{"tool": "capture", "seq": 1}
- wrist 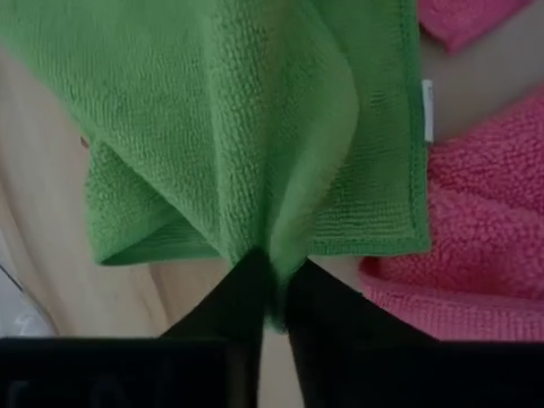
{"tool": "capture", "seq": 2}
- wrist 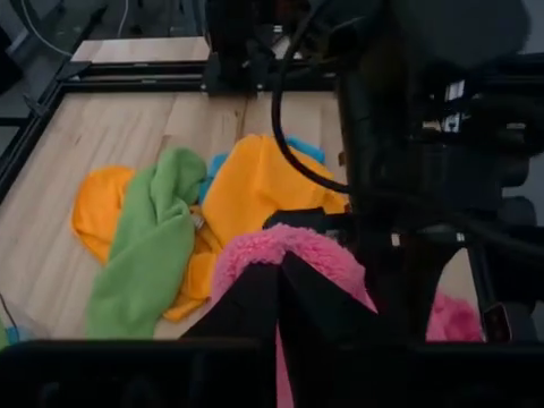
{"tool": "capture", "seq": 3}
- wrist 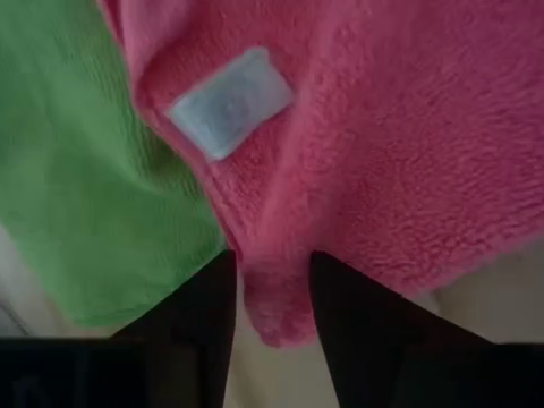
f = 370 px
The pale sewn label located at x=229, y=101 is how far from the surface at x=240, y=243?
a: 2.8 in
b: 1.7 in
b
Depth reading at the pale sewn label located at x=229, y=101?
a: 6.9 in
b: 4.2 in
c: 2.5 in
b
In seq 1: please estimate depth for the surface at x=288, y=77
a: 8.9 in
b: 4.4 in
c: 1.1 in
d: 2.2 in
b
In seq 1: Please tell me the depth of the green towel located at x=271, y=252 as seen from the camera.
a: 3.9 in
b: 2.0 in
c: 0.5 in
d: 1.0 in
a
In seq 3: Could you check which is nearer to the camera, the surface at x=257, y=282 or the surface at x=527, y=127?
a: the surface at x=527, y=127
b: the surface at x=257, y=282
a
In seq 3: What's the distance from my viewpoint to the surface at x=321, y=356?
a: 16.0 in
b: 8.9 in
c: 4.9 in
c
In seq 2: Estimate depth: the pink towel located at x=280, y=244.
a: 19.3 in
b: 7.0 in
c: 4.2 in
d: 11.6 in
c
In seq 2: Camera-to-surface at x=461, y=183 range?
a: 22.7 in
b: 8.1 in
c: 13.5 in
b
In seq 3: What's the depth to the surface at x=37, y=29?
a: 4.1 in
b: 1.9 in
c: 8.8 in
a
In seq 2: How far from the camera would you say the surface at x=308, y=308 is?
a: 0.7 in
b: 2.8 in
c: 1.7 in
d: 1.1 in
b
